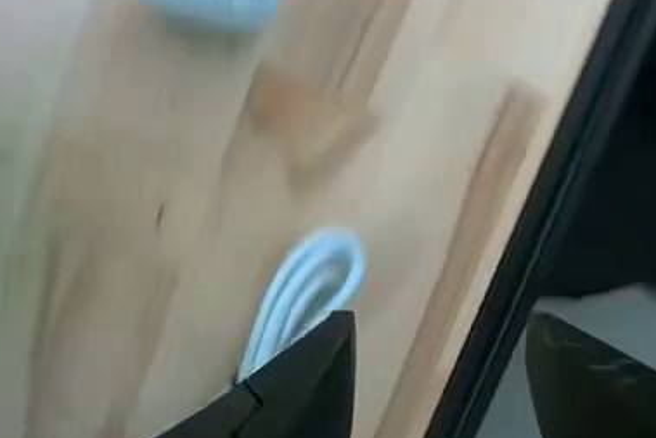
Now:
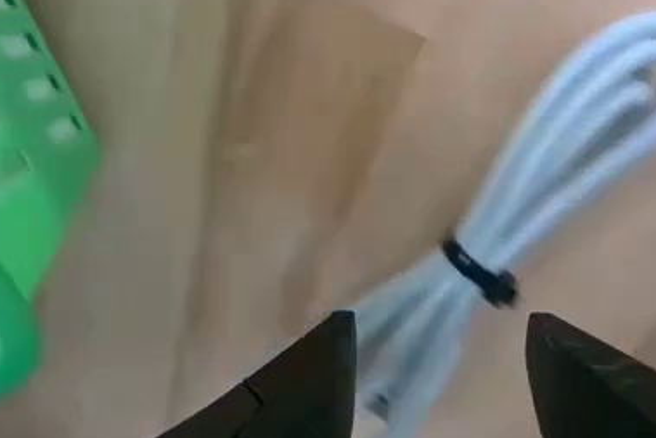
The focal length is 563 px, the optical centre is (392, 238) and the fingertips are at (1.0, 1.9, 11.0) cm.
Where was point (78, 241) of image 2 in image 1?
out of view
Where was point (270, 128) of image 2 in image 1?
[78, 340]
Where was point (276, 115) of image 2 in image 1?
[81, 331]
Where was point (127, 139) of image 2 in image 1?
out of view
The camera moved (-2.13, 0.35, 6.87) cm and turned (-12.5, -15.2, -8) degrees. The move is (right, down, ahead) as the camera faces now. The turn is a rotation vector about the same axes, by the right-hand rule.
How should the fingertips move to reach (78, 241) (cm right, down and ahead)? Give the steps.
In image 1: out of view, so can't triangulate
Depth by eye ≈ 12.2 cm
Right of the camera = (x − centre x) × depth ÷ focal length = (78 − 392) × 12.2 ÷ 563 = -6.8 cm
Down from the camera = (y − centre y) × depth ÷ focal length = (241 − 238) × 12.2 ÷ 563 = 0.1 cm
From the fingertips = (right, down, depth) − fingertips = (-6.8, 0.1, 12.2) − (1.0, 1.9, 11.0) = (-7.8, -1.8, 1.2) cm
Is that point where the fingertips would close? no
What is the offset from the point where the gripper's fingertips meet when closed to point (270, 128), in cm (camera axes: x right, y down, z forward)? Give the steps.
In image 1: (78, 340)
Lens distortion: small
Corrected for the turn = (78, 340) rotated by (12.5, 15.2, 8) degrees = (252, 182)
Disparity in y = 182 − 128 = 54 px
Pixels from centre = 182 − 238 = -56 px
Depth = (focal length × move down − pixels from centre × move ahead) ÷ disparity = (563 × 0.35 − (-56) × 6.87) ÷ 54 = (197.05 − (-384.72)) ÷ 54 = 581.77 ÷ 54 = 10.8 cm
Right of the camera = (x − centre x) × depth ÷ focal length = (270 − 392) × 10.8 ÷ 563 = -2.3 cm
Down from the camera = (y − centre y) × depth ÷ focal length = (128 − 238) × 10.8 ÷ 563 = -2.1 cm
From the fingertips = (right, down, depth) − fingertips = (-2.3, -2.1, 10.8) − (1.0, 1.9, 11.0) = (-3.3, -4.0, -0.2) cm
Is that point where the fingertips would close? no
